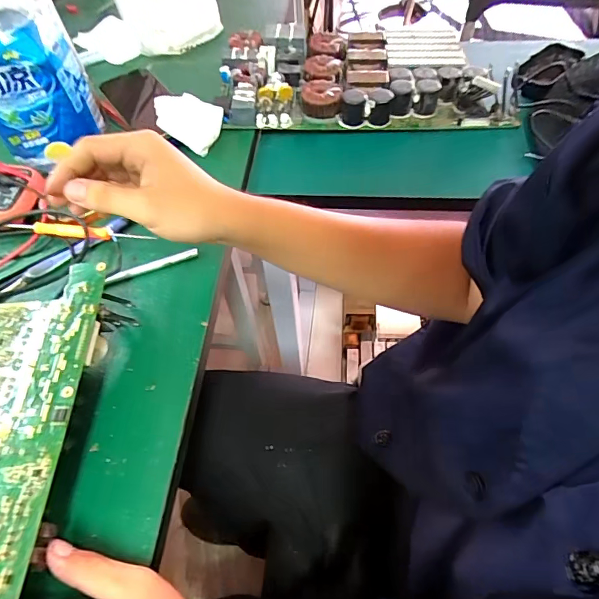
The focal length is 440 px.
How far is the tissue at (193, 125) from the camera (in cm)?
50.8
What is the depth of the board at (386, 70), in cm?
55.0
